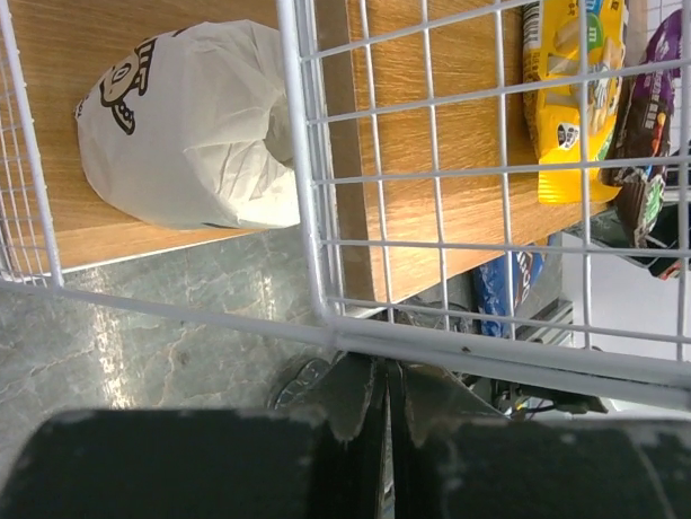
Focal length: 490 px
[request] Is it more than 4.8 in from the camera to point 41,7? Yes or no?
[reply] Yes
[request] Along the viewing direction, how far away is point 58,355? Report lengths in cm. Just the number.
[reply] 29.3
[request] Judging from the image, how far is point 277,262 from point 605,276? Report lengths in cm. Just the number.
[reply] 81.0
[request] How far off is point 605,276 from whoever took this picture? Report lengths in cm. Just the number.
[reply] 95.7
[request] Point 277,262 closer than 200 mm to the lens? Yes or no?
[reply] No
